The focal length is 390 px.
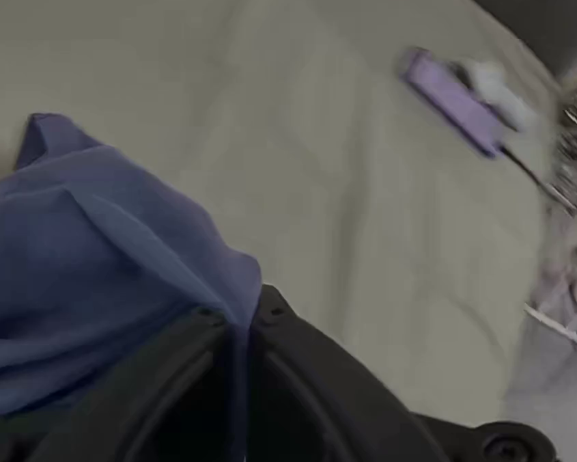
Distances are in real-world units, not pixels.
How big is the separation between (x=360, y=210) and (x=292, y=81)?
0.13 m

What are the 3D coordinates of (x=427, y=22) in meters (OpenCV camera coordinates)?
(0.209, -0.285, 0.476)

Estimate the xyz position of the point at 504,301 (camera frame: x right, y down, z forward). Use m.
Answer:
(0.222, 0.083, 0.366)

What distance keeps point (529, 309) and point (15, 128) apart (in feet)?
1.70

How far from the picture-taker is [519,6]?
51.1 centimetres

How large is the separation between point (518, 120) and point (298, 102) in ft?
1.16

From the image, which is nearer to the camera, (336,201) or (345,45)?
(336,201)

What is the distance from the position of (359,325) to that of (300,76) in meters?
0.23

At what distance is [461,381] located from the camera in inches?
12.16

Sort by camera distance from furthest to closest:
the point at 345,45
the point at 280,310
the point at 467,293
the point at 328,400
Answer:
the point at 345,45
the point at 467,293
the point at 280,310
the point at 328,400

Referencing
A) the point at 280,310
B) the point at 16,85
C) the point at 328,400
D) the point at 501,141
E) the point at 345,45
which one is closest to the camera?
the point at 328,400

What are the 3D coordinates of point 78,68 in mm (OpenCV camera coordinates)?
(-167, -122, 255)

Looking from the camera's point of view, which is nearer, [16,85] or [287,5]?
[16,85]

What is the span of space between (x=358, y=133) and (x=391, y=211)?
3.15 inches

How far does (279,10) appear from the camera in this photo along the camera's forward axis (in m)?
0.37

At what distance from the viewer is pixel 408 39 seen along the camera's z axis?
1.474 ft

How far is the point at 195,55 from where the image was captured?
0.30 m

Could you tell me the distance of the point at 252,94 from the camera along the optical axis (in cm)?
31.6

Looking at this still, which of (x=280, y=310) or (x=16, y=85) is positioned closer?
(x=280, y=310)

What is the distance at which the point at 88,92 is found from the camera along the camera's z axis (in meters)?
0.25

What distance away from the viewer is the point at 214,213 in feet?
0.88

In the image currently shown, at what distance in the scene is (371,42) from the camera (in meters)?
0.41

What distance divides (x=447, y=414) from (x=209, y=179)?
271 millimetres
